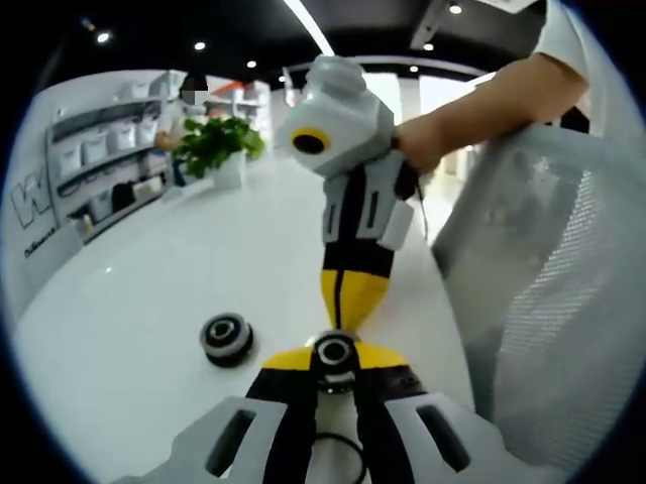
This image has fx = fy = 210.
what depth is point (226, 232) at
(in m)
0.349m
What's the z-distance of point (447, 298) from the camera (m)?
0.174m
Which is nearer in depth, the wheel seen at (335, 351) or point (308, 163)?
The wheel seen at (335, 351)
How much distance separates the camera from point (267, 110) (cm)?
393.2cm
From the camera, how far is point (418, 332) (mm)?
148mm
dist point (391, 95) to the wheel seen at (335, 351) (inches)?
211.7in
